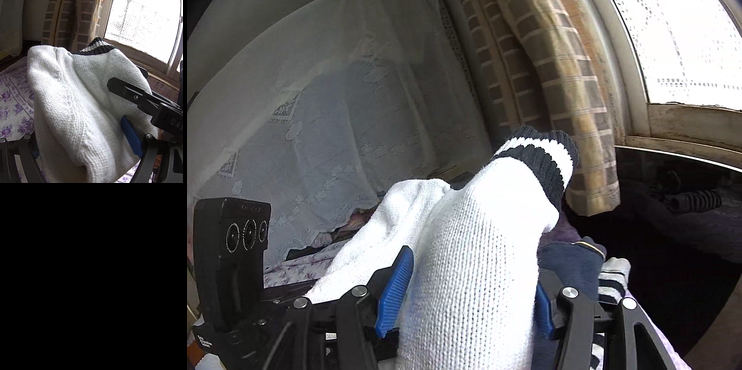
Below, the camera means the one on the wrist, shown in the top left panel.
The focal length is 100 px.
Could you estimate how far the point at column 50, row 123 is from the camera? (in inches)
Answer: 2.6 inches
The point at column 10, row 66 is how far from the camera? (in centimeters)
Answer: 36.2 centimeters
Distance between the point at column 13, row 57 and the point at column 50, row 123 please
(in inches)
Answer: 26.4 inches
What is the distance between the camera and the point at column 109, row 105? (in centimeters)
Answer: 11.3 centimeters
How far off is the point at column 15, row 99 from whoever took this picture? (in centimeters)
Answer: 30.1 centimeters
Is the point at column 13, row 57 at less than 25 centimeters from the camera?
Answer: no
